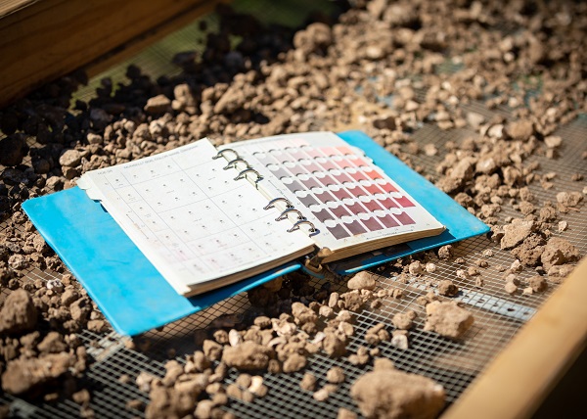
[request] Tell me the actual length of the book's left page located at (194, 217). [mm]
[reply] roughly 181 millimeters
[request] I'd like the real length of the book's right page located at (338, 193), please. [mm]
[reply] roughly 182 millimeters
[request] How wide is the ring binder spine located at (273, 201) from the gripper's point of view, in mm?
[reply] roughly 26 millimeters
